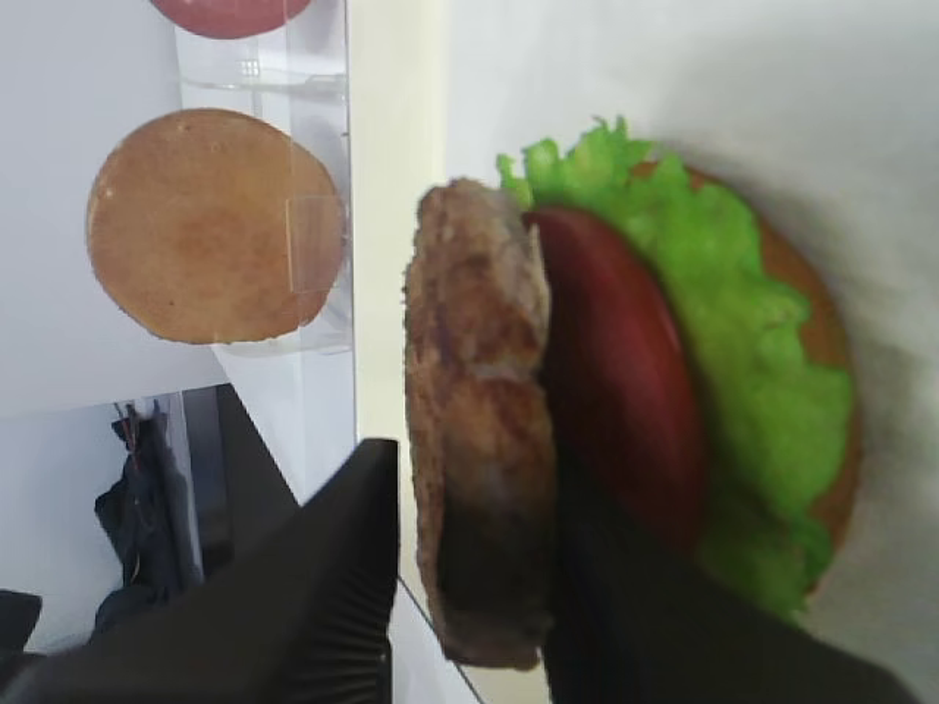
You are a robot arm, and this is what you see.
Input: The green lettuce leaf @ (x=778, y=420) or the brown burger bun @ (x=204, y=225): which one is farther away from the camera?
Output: The brown burger bun.
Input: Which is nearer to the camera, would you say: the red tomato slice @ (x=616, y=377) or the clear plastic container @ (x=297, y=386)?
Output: The red tomato slice.
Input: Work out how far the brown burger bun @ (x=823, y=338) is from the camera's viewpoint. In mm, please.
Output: About 102 mm.
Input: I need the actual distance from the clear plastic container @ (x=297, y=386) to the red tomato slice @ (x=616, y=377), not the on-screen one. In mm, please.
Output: About 354 mm.
